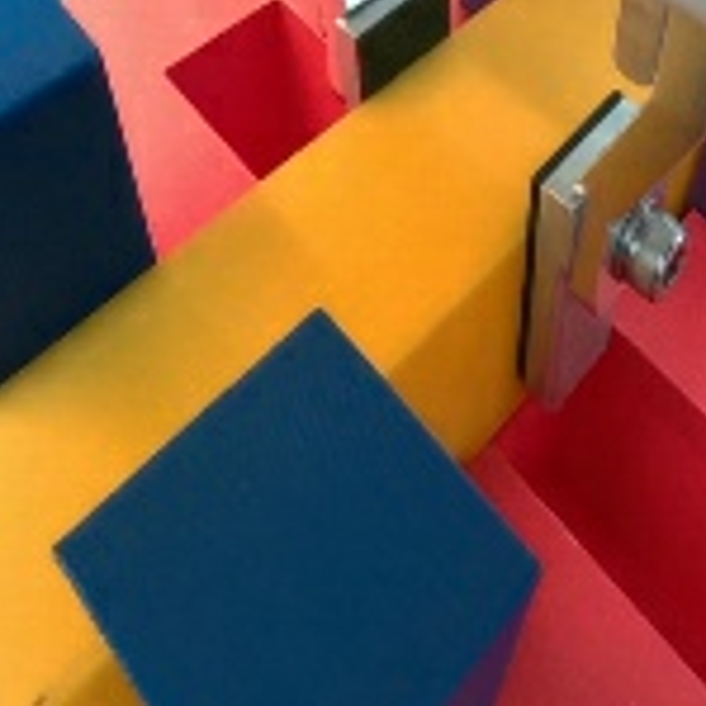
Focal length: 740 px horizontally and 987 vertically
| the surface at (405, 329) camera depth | 10cm. |
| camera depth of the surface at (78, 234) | 10cm. |
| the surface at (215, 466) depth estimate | 6cm. |
